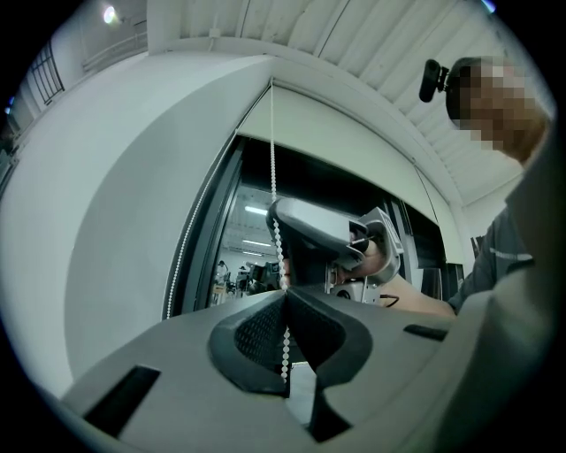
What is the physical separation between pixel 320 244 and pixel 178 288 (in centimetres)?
33.2

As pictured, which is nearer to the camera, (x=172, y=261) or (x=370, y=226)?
(x=370, y=226)

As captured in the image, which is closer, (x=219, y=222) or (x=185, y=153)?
(x=185, y=153)

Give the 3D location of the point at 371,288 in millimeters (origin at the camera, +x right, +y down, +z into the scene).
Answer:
(104, 75, 132)

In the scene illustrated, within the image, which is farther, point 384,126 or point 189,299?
point 384,126

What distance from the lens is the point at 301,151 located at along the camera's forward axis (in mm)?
473

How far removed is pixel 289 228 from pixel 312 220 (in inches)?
0.90

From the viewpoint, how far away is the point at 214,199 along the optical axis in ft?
1.220

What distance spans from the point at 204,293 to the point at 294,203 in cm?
36.0

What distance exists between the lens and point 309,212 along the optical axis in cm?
12.5

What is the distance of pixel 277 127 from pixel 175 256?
572 millimetres

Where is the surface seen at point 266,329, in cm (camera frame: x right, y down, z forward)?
(-1.1, 6.8, 7.4)

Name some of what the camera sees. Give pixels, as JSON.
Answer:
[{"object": "bead chain", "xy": [271, 149]}]

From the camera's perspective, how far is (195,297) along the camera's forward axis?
0.269m

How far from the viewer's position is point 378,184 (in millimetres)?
572

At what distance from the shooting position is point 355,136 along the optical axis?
0.713 metres

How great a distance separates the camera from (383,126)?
87.6 cm

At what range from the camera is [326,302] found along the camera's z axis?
75 millimetres
